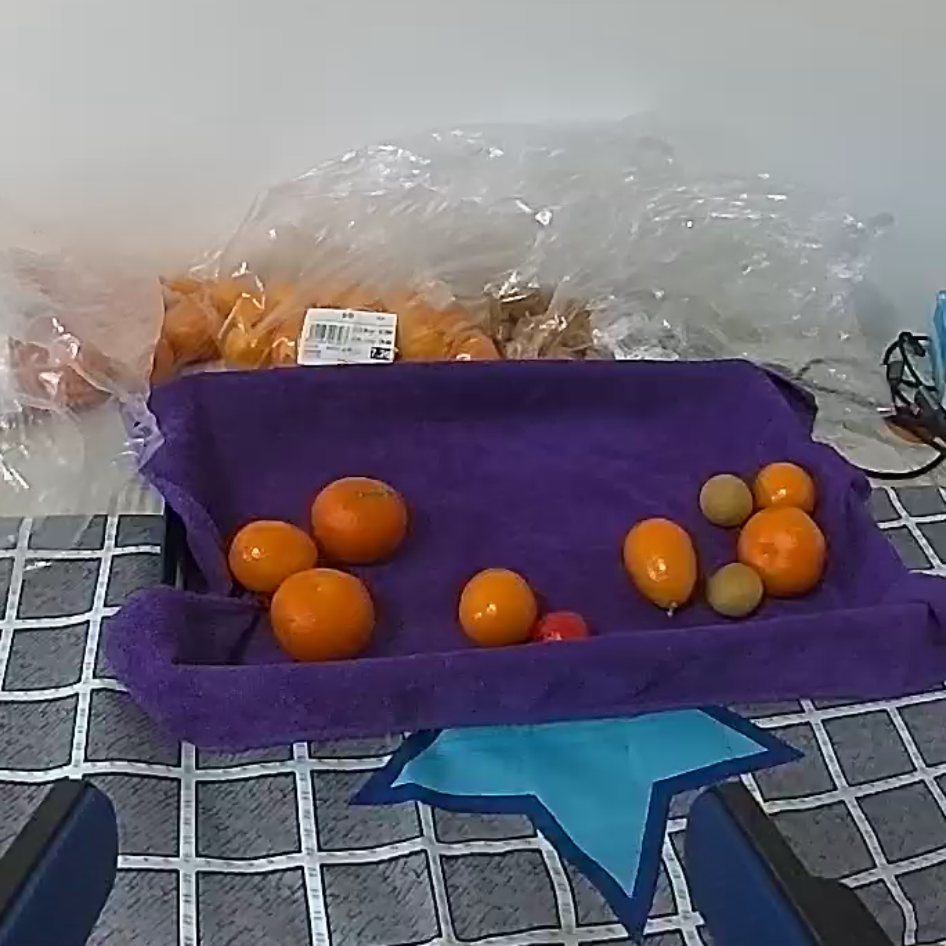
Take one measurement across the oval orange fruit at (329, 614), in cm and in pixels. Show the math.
Physical size ≈ 4.0 cm
Edges: (270, 614), (374, 614)
Size in pixels = 374 - 270 = 104 px
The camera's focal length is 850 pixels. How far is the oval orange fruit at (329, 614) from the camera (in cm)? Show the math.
Depth = focal length * physical size / size in pixels = 850 * 4.0 / 104 = 32.7 cm
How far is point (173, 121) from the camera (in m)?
0.488
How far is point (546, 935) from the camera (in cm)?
25.6
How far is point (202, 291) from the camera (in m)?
0.507
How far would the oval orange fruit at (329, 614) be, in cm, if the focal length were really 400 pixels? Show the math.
Depth = focal length * physical size / size in pixels = 400 * 4.0 / 104 = 15.4 cm
